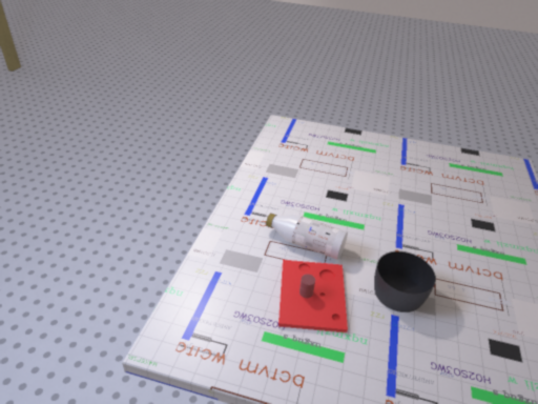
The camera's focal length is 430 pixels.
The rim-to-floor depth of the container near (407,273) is 55 mm.
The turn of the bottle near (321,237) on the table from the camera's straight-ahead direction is 67°.
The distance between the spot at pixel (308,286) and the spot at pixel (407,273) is 209 mm.
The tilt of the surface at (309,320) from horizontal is 1°.
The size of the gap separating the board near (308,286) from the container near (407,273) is 54 mm.
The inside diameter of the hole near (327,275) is 30 mm.
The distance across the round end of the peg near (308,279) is 25 mm.
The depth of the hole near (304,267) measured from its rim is 5 mm.
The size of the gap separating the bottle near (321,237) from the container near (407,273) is 75 mm.
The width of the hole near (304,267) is 22 mm.
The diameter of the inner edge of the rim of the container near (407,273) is 100 mm.
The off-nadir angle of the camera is 52°.
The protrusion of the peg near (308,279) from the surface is 35 mm.
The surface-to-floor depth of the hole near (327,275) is 6 mm.
